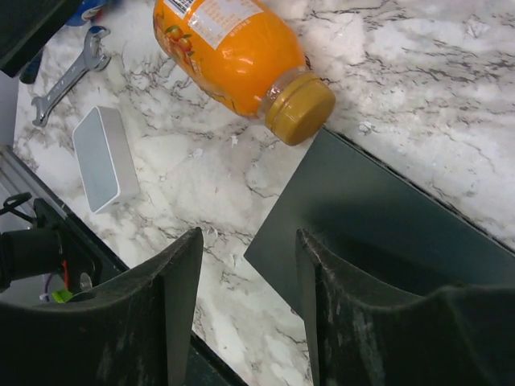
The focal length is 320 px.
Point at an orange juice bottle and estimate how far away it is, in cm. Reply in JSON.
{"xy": [235, 47], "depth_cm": 16.6}
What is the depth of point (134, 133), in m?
0.324
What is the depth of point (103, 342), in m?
0.057
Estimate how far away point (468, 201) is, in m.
0.157
